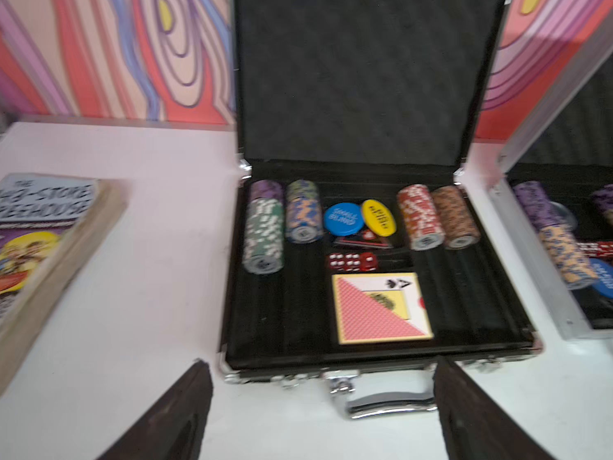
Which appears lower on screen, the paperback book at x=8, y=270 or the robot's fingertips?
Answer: The robot's fingertips are lower in the picture.
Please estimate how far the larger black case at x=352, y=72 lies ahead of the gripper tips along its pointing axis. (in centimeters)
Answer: 29.4 centimeters in the pointing direction.
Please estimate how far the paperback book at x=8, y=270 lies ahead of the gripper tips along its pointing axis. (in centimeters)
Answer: 14.0 centimeters in the pointing direction.
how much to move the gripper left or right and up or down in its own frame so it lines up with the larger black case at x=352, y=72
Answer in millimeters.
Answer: You'd move 41 millimeters to the right and 88 millimeters up.
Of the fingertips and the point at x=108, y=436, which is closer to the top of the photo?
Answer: The fingertips are nearer the top of the photo than the point at x=108, y=436.
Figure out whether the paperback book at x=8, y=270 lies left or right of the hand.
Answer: Left, that's it.
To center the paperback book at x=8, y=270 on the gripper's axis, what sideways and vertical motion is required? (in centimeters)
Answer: The alignment correction needed for the paperback book at x=8, y=270 in the gripper frame is 27.8 centimeters to the left and 5.9 centimeters down.
